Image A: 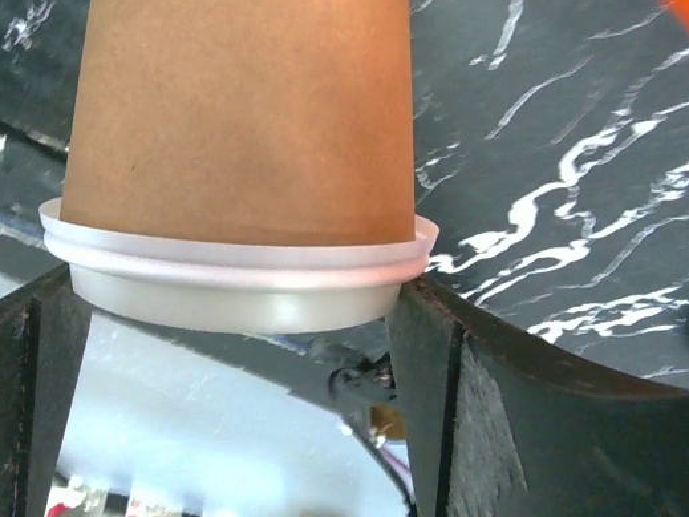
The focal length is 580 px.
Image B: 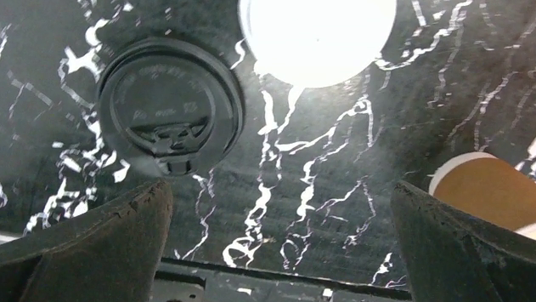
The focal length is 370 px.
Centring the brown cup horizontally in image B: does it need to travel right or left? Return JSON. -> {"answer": "left"}
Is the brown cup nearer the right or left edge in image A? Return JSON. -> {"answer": "left"}
